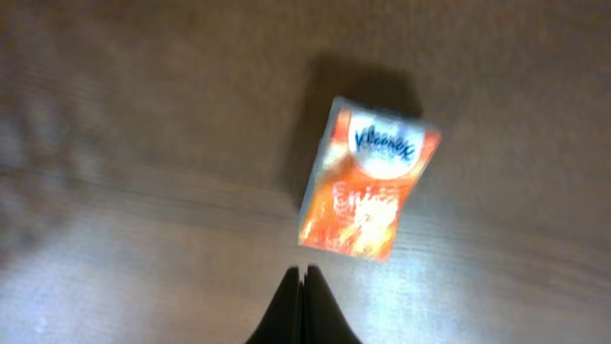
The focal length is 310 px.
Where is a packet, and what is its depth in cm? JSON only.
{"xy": [376, 148], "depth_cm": 14.1}
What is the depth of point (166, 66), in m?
0.15
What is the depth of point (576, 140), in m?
0.18
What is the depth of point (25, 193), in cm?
17.6
